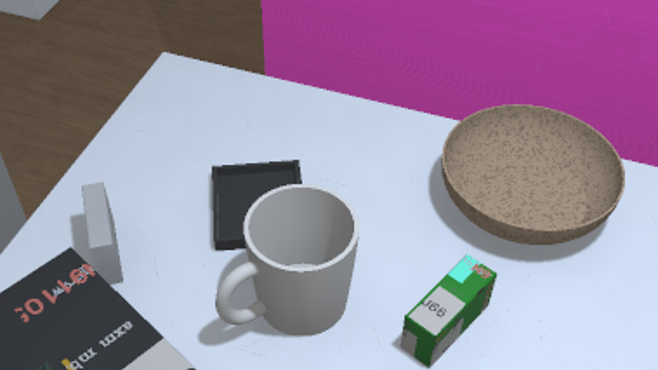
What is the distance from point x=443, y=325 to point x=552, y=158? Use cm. 22.0cm
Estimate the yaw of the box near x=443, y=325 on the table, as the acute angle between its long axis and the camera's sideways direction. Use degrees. 48°
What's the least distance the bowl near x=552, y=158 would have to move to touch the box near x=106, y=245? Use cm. 25.3cm
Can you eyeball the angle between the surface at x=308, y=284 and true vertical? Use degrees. 3°
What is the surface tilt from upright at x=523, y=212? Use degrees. 90°
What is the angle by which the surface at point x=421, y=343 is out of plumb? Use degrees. 0°
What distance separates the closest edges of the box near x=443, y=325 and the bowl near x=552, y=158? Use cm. 3.7cm
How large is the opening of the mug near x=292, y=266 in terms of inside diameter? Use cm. 7.0cm
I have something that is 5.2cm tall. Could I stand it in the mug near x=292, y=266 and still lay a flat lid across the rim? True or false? true
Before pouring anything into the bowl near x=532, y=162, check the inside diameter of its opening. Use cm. 13.4cm
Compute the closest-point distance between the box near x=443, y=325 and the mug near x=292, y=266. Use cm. 4.4cm
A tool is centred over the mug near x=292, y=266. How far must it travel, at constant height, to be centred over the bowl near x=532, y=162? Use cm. 20.2cm
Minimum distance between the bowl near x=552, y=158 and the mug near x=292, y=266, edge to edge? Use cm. 9.7cm
